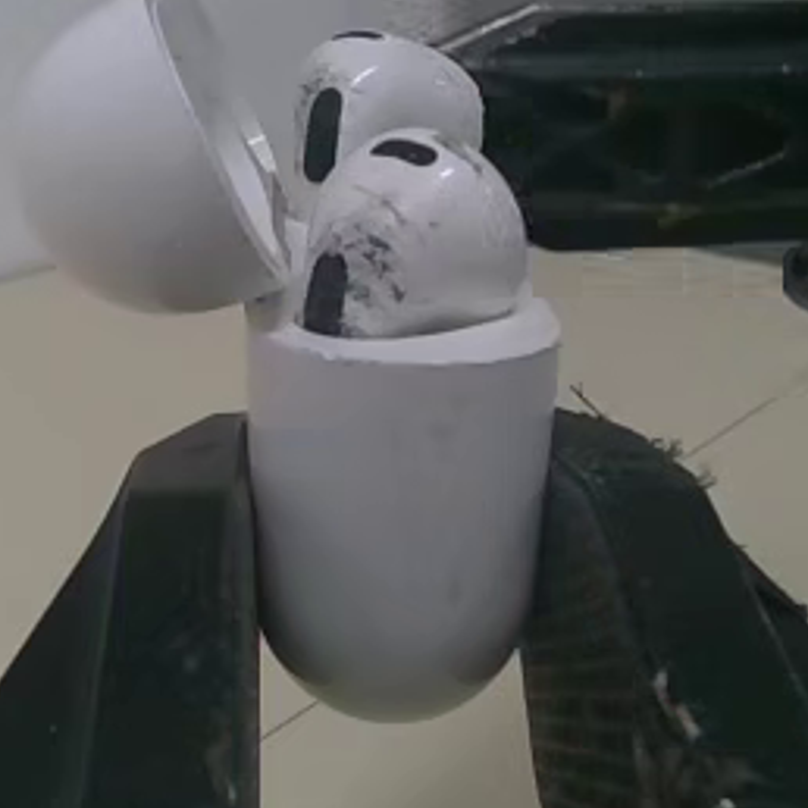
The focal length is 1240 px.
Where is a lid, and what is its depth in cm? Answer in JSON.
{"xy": [145, 167], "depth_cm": 7.5}
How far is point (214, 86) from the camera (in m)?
0.080
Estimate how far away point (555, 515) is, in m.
0.081
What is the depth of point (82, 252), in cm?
8.1
